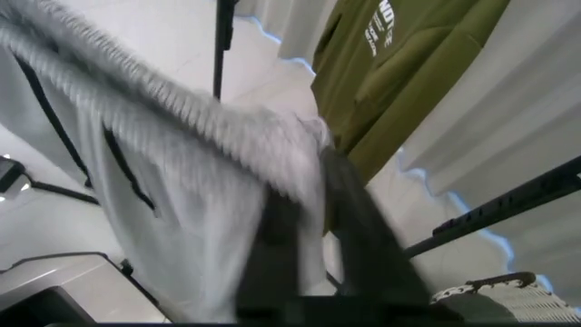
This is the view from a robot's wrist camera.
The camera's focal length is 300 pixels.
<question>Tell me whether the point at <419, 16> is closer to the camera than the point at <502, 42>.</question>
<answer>yes</answer>
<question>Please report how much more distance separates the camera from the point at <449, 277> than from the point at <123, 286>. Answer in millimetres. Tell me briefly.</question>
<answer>About 482 millimeters further away.</answer>
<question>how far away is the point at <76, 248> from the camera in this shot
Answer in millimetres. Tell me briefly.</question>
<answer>831 millimeters from the camera.</answer>
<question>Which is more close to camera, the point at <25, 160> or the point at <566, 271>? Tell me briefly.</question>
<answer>Should be the point at <25, 160>.</answer>
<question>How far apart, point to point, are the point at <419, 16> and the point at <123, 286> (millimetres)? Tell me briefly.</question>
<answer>My estimate is 734 millimeters.</answer>
